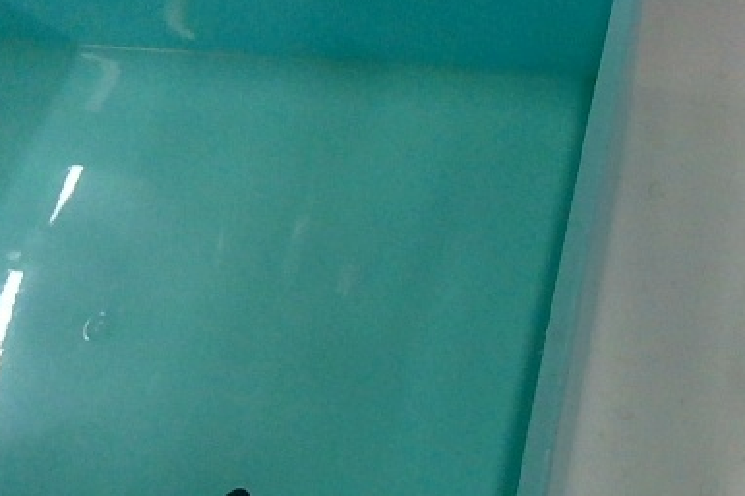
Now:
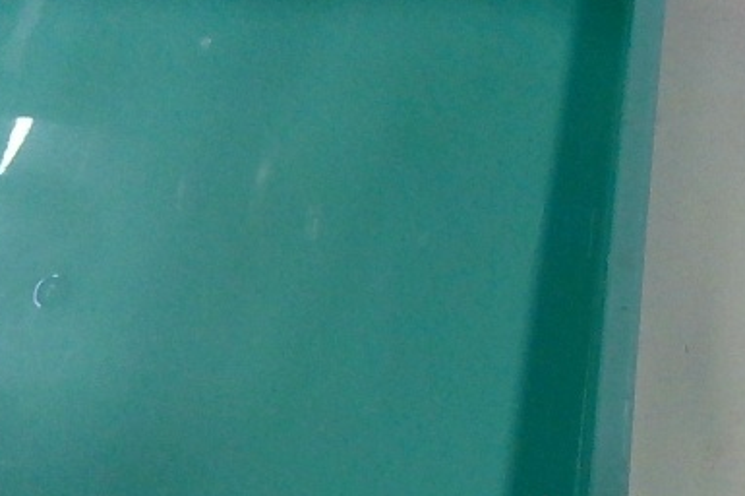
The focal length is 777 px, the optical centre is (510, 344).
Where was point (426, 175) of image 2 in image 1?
[448, 239]
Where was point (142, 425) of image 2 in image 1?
[183, 460]
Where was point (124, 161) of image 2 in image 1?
[178, 222]
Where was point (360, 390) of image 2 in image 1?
[383, 432]
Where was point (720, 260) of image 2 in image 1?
[714, 321]
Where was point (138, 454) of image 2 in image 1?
[178, 486]
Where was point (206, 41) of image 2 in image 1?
[255, 117]
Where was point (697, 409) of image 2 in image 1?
[691, 457]
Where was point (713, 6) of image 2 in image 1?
[711, 93]
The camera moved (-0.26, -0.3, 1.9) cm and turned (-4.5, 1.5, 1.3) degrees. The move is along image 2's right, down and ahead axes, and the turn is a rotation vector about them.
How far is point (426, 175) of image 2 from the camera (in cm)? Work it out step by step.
Same point in image 1: (448, 239)
Lens distortion: small
With the camera's turn undone = (448, 239) rotated by (4.5, -1.5, -1.3) degrees = (423, 177)
Disparity in x = 423 - 426 = -3 px, too small to triangulate
Depth ≈ 21.0 cm
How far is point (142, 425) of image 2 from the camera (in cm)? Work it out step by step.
Same point in image 1: (183, 460)
Lens distortion: small
With the camera's turn undone = (183, 460) rotated by (4.5, -1.5, -1.3) degrees = (164, 407)
Disparity in x = 164 - 142 = 22 px
Pixels from centre = 164 - 510 = -346 px
Depth = (focal length × move right - pixels from centre × move ahead) / disparity = (777 × (-0.26) - (-346) × 1.9) / 22 = (-202.02 - (-657.4)) / 22 = 455.38 / 22 = 20.7 cm
